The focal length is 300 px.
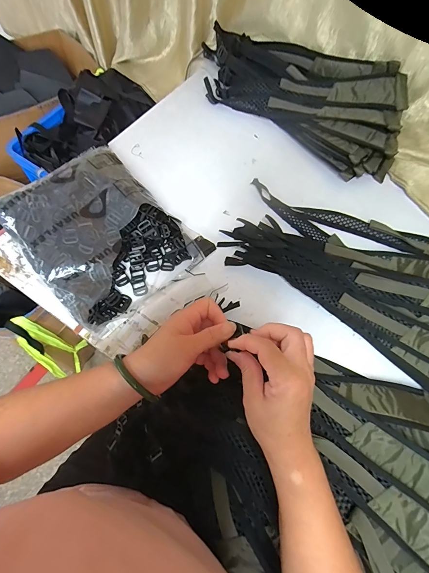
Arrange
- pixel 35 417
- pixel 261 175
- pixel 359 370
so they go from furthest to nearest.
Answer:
pixel 261 175, pixel 359 370, pixel 35 417

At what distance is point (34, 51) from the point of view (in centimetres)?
113.8

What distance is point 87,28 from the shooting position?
1016 mm

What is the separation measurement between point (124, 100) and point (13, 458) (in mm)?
1022

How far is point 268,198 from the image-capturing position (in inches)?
25.40

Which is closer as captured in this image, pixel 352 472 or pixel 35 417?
pixel 35 417

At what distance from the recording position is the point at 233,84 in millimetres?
757

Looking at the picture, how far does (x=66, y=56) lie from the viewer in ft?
3.85

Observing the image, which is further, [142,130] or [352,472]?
[142,130]

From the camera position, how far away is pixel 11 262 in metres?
0.55

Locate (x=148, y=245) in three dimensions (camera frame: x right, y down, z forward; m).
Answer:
(-0.128, -0.079, 0.575)

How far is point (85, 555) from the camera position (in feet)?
0.73

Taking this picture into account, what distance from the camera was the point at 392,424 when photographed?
455mm

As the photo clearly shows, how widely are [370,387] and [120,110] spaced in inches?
39.58

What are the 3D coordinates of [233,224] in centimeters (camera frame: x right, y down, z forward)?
(3.9, -12.6, 61.7)

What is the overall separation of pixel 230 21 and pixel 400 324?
88.4 cm

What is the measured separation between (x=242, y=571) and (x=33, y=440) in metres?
0.33

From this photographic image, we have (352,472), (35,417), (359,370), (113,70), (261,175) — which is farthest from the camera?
(113,70)

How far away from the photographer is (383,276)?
54.0cm

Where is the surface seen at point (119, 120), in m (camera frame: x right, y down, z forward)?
(-0.301, -0.524, 0.949)

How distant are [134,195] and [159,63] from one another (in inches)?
28.57

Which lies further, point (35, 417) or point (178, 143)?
point (178, 143)

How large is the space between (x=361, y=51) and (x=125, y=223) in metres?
0.69
